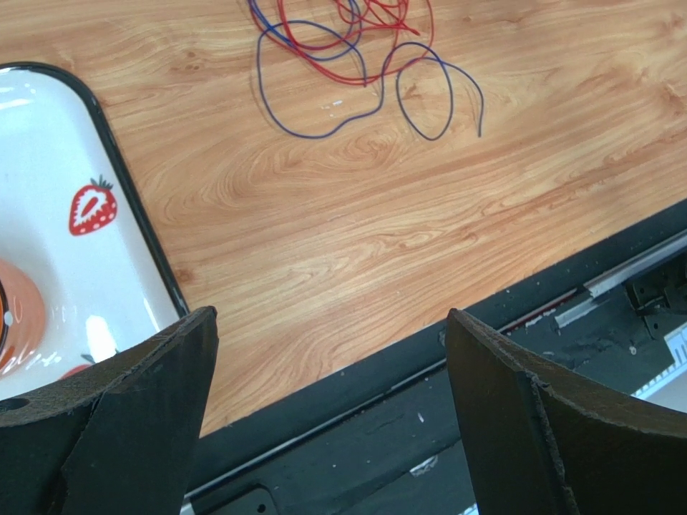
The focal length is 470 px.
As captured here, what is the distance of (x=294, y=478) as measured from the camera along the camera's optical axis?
0.354m

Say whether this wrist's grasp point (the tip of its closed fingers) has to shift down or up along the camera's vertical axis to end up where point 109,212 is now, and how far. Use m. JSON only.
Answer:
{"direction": "up", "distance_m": 0.053}

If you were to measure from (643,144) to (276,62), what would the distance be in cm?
42.5

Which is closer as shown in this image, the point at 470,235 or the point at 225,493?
the point at 225,493

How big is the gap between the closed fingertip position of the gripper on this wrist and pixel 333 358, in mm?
236

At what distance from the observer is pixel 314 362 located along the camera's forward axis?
1.219ft

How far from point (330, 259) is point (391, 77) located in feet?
0.592

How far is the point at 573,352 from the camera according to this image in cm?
45.7

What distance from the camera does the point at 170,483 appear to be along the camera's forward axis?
0.339 ft

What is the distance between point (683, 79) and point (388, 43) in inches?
15.73

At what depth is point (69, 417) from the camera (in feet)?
0.212

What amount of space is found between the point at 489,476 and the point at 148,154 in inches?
12.87

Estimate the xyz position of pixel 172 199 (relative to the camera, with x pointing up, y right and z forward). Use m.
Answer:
(0.044, -0.129, 0.349)

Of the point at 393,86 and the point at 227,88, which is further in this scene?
the point at 393,86

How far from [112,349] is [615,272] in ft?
1.590

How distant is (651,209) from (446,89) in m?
0.279

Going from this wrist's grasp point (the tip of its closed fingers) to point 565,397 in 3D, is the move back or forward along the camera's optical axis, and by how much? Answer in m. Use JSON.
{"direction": "back", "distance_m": 0.070}

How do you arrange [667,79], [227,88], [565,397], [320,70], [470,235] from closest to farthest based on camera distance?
1. [565,397]
2. [227,88]
3. [320,70]
4. [470,235]
5. [667,79]

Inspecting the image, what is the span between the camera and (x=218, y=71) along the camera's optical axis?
1.224 feet

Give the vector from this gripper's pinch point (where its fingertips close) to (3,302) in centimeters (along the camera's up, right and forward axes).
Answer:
(-0.3, -16.8, 8.0)

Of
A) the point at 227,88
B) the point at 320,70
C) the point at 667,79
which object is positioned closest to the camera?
the point at 227,88

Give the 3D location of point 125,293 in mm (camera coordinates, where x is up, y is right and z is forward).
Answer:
(-26, -155, 325)

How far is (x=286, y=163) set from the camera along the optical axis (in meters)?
0.383

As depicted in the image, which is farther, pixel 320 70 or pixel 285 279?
pixel 320 70

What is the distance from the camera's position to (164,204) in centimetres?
34.6

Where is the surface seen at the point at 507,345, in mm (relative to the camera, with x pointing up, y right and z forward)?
(-21, 39, 110)

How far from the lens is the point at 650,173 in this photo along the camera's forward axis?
1.745 ft
